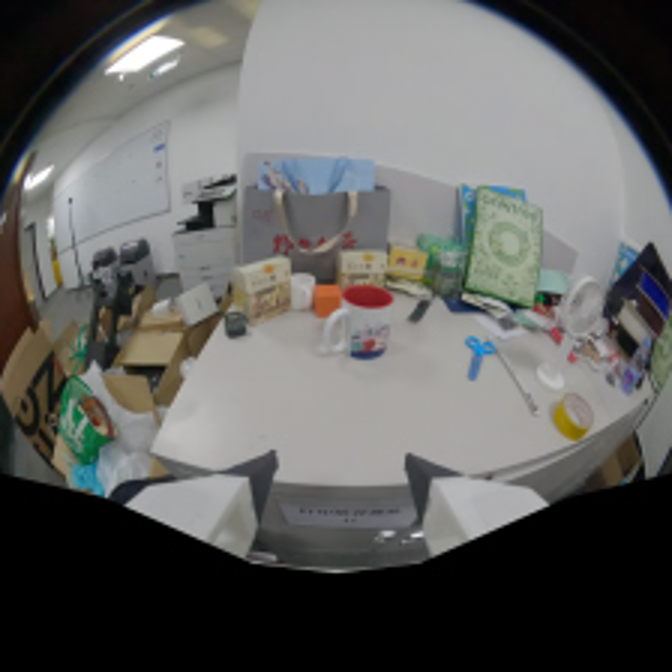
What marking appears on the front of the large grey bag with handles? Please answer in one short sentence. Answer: The front of the grey bag bears red lettering.
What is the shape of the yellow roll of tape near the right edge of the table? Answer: A round ring
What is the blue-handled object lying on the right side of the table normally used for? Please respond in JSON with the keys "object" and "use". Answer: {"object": "scissors", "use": "cutting materials such as paper"}
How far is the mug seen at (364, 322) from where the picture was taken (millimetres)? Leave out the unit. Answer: 378
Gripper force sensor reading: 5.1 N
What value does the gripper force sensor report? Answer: 5.1 N
